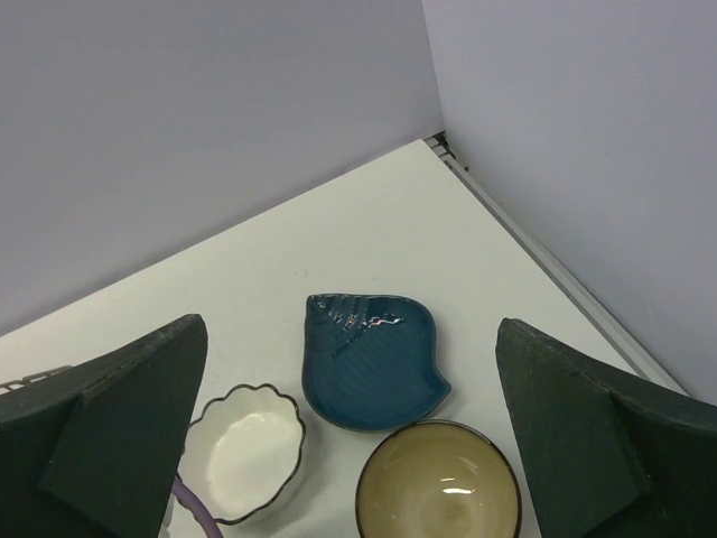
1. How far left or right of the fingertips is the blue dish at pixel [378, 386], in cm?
Right: 2.3 cm.
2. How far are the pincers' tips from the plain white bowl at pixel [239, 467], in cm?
42.4 cm.
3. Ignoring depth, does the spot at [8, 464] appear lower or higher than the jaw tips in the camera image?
Lower.
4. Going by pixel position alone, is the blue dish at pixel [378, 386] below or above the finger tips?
Below.
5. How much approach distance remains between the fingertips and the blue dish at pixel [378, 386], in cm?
15.4 cm.
